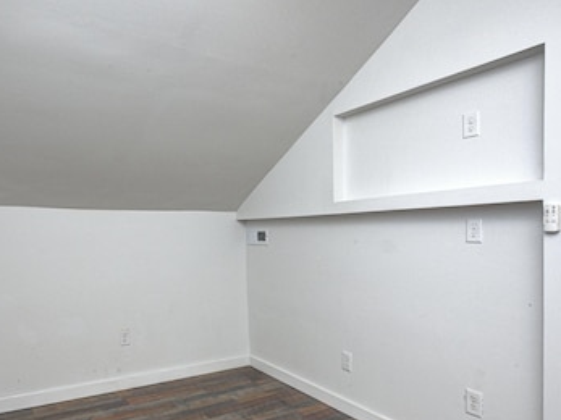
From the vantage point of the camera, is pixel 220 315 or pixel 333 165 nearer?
pixel 333 165

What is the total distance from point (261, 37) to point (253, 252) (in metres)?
1.87

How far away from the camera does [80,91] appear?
2.06m

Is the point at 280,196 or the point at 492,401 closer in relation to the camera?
the point at 492,401

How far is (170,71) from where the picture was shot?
7.11 ft

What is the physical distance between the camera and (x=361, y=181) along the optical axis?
2720 mm

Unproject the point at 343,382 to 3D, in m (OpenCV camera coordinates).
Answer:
(0.38, 1.09, 2.75)

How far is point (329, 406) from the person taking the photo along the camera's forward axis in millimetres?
2805

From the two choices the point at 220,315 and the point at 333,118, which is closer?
the point at 333,118

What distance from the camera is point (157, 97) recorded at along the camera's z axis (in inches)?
89.7

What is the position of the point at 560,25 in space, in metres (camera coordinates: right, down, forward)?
(1.01, -0.68, 1.84)

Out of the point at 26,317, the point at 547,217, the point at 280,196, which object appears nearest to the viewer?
the point at 547,217

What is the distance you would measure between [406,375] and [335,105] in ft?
5.30

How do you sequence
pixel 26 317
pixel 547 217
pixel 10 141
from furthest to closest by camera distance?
pixel 26 317 > pixel 10 141 > pixel 547 217

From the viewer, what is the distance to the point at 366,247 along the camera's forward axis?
104 inches

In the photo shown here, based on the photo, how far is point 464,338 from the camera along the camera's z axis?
215 cm

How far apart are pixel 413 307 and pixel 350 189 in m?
0.81

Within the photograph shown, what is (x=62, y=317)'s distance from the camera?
2704 mm

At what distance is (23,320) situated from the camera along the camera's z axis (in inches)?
100

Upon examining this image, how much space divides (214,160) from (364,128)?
38.4 inches

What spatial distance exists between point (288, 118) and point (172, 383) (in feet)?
6.87

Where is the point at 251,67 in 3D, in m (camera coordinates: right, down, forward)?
(-0.18, -0.76, 2.35)

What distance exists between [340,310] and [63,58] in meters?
2.12
